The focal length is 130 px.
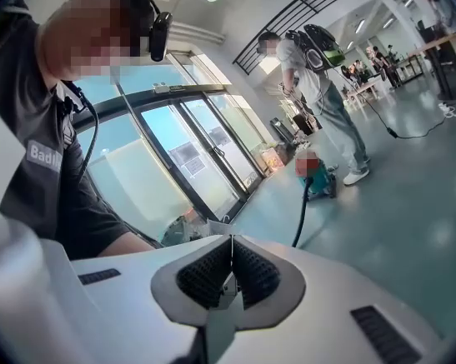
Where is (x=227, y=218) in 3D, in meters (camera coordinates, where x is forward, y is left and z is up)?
(1.998, 0.016, -0.592)

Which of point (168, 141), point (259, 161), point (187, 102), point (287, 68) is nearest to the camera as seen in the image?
point (287, 68)

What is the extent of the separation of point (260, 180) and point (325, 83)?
90.79 inches

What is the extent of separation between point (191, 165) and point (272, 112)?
345.4 centimetres

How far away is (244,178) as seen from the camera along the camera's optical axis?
260.7 cm

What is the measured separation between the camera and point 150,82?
2009 mm

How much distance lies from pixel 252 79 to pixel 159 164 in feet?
13.762

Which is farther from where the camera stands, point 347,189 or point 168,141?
point 168,141

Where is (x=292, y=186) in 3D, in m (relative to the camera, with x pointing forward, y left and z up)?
(1.735, -0.961, -0.080)

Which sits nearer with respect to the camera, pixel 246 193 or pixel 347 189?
pixel 347 189

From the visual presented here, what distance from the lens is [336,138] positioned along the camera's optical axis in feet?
2.830

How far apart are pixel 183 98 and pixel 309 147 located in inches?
121.41

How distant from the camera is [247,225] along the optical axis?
5.439 feet

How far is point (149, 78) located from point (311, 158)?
3.375 meters

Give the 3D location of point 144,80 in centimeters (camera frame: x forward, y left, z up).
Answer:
(193.7, 180.0, 212.1)

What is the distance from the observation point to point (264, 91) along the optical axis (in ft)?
13.104

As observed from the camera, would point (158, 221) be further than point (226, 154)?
No

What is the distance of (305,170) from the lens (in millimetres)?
1083

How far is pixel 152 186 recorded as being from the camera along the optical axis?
5.362 ft

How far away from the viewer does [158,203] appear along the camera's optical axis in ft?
5.311

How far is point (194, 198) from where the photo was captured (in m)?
1.863

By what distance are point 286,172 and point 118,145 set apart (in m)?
2.893

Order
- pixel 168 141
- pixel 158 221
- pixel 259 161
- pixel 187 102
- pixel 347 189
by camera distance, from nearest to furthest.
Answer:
1. pixel 347 189
2. pixel 158 221
3. pixel 168 141
4. pixel 187 102
5. pixel 259 161
